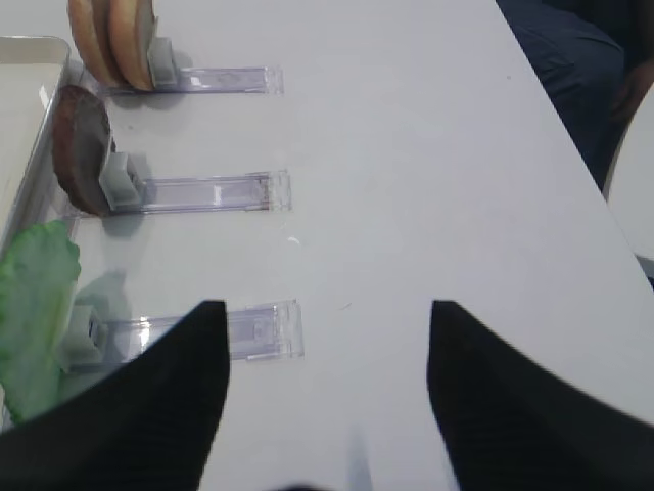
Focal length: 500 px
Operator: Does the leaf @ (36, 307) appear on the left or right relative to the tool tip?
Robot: Left.
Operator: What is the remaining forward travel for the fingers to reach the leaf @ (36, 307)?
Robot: 127 mm.
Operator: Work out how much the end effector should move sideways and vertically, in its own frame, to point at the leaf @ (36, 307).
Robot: Left: 153 mm, down: 67 mm.
